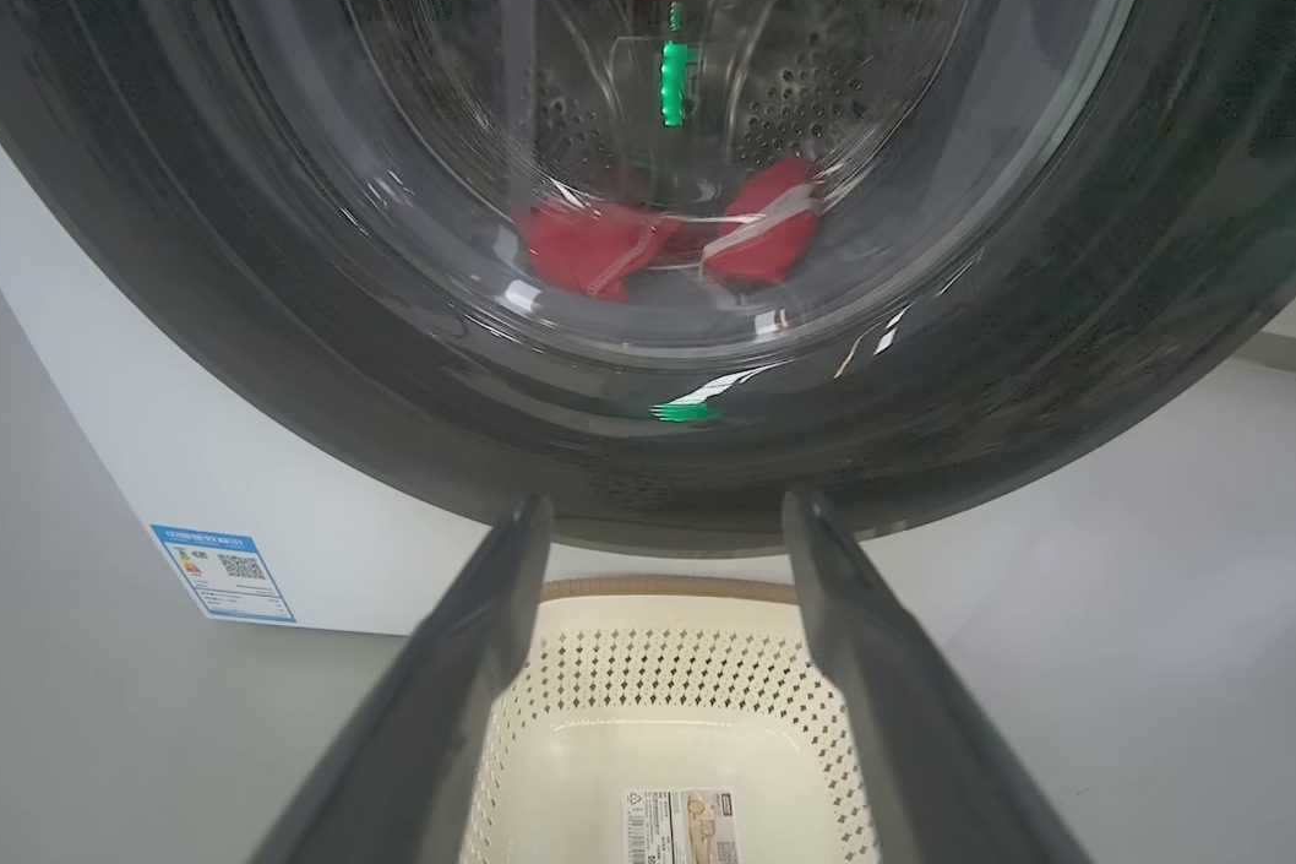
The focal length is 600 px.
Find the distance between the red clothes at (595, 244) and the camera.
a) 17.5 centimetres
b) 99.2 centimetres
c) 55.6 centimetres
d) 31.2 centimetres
d

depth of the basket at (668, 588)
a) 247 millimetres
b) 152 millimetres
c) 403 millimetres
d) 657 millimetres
c

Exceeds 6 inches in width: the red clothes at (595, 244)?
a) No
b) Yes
a

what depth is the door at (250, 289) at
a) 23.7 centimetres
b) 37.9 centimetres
a

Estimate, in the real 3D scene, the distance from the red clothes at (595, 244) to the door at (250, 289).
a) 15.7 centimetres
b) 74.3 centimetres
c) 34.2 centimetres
a

